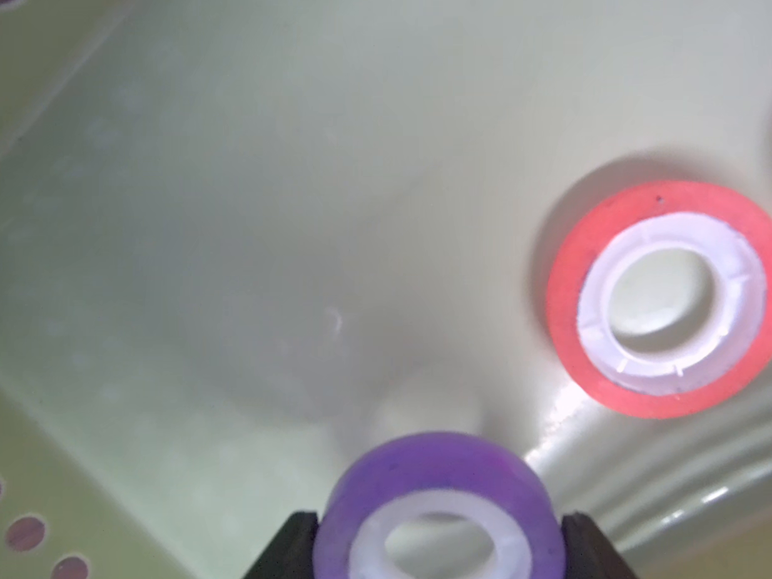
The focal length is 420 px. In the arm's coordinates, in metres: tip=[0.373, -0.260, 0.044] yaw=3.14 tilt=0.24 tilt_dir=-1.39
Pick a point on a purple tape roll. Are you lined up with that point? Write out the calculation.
Purple tape roll: at (428, 474)
Where the gripper would land: (448, 456)
Offset right in the picture ≈ -0.003 m
Offset up in the picture ≈ 0.020 m (measured parallel to the ground, though from here the point appears below the landing spot)
Picture right, in the arm's axes = (cos(yaw), sin(yaw)) = (cos(3.14), sin(3.14)) = (-1.000, 0.002)
Picture up, in the arm's axes = (-sin(yaw), cos(yaw)) = (-0.002, -1.000)
Move = offset right × picture right + offset up × picture up = -0.003 × (-1.000, 0.002) + 0.020 × (-0.002, -1.000) = (0.003, -0.020) m
Target = tip + move = (0.373, -0.260) + (0.003, -0.020) = (0.376, -0.280) m
Distance to move = √(0.003² + (-0.020)²) = 0.02022 m
Lined up (within 0.02 m)? 0.02022 ≥ 0.02, so no
